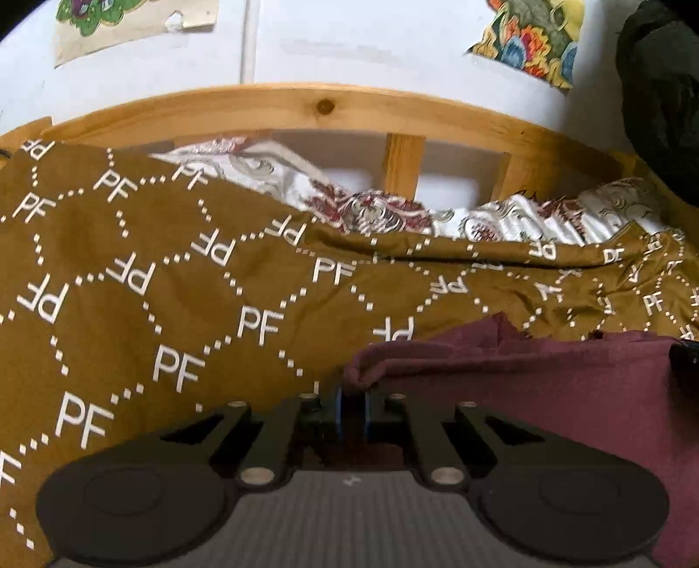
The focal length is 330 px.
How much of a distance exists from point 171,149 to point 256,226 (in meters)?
0.164

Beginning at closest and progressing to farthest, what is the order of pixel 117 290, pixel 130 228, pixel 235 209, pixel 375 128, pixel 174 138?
pixel 117 290
pixel 130 228
pixel 235 209
pixel 174 138
pixel 375 128

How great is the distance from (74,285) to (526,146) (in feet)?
1.776

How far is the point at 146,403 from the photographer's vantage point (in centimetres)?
15.4

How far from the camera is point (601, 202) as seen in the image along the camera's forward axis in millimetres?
374

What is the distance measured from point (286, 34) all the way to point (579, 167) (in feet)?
1.660

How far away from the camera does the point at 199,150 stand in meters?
0.294

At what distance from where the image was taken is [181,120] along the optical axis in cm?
28.2

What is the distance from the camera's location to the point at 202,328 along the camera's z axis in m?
0.204

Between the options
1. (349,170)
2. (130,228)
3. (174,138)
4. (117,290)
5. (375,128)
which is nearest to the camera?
(117,290)

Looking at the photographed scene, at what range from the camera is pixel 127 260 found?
183mm

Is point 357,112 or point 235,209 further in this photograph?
point 357,112

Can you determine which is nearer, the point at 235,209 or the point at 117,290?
the point at 117,290

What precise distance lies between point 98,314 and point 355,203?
286 millimetres

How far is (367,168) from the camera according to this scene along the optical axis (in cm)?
39.9

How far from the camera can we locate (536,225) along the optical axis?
1.239ft

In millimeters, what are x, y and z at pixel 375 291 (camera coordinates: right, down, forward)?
(16, -9, 251)

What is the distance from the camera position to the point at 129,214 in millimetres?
192

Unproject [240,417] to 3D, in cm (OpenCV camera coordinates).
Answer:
(-3.2, 3.2, 8.4)

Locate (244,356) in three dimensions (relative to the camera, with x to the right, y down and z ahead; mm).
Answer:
(-74, 36, 210)

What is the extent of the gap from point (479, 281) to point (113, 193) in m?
0.310

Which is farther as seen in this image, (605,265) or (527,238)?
(527,238)

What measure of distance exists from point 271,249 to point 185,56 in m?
0.301
